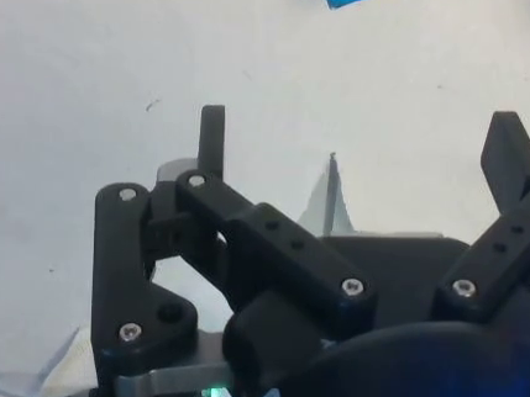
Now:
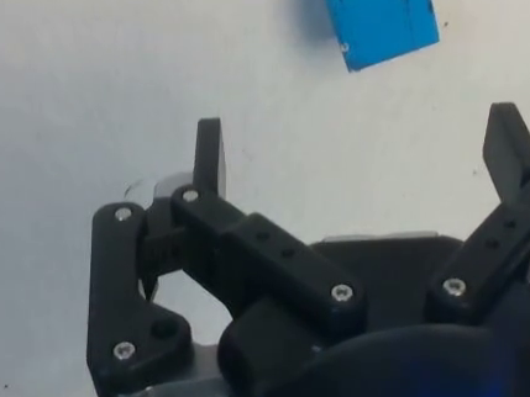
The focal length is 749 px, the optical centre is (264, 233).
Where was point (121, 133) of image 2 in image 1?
[142, 59]
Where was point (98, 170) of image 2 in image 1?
[123, 90]
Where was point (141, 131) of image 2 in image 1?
[159, 56]
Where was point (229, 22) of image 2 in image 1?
out of view
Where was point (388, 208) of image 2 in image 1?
[367, 119]
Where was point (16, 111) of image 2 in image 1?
[55, 41]
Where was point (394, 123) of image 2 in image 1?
[371, 48]
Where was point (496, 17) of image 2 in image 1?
out of view
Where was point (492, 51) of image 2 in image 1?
out of view
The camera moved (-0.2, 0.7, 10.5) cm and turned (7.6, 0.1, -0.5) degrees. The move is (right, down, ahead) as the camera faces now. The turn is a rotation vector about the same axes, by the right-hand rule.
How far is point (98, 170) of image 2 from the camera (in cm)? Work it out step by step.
Match in image 1: (123, 90)
Lens distortion: small
Corrected for the turn = (123, 90) rotated by (-7.6, -0.1, 0.5) degrees = (125, 190)
Disparity in x = 125 - 98 = 27 px
Pixels from centre = 125 - 264 = -139 px
Depth = (focal length * move right - pixels from centre * move ahead) / disparity = (749 * (-0.2) - (-139) * 10.5) / 27 = (-149.8 - (-1459.5)) / 27 = 1309.7 / 27 = 48.5 cm
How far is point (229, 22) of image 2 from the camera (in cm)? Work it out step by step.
Match in image 1: out of view, so can't triangulate
Depth ~ 42.5 cm
